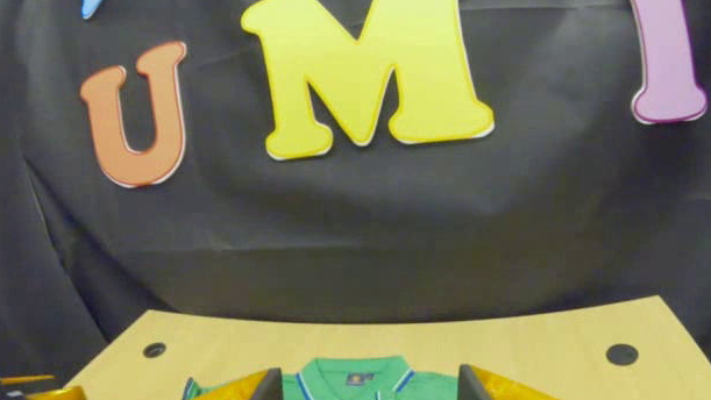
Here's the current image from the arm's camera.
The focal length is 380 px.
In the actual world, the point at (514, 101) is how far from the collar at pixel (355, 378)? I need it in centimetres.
53.0 centimetres or so.
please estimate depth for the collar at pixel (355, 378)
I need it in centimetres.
Close to 51.8 centimetres.
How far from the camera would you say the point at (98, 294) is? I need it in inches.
About 32.3 inches from the camera.
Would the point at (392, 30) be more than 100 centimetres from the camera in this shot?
no
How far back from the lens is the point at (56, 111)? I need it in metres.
Approximately 0.640 metres.
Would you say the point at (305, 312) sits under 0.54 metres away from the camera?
no
